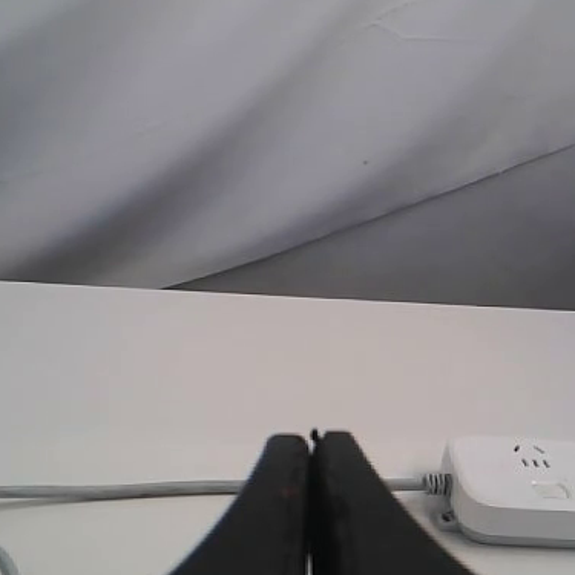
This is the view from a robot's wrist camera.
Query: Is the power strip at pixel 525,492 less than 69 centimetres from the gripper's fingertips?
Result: yes
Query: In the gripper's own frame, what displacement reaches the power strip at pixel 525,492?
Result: right 12.0 centimetres, down 16.5 centimetres, forward 25.5 centimetres
